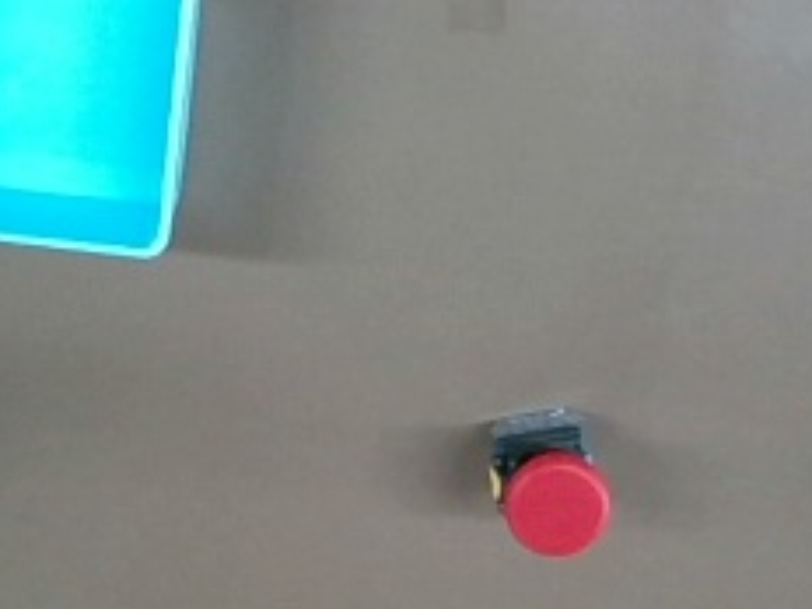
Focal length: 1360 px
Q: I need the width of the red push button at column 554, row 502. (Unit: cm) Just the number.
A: 4.0
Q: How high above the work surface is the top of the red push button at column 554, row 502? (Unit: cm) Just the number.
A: 7.2
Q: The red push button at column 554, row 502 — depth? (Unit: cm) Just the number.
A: 49.7
